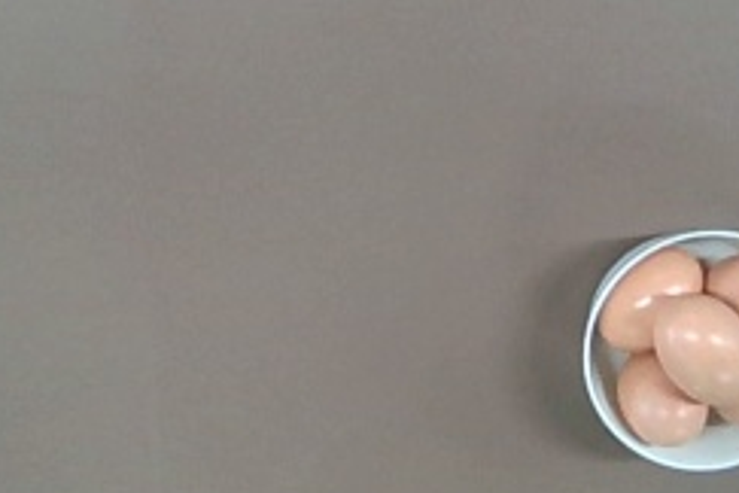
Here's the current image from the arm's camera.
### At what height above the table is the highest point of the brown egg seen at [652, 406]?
It reaches 5.2 cm.

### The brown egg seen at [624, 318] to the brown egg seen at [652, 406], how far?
Estimated: 4.3 cm.

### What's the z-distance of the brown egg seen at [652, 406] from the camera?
About 55.5 cm.

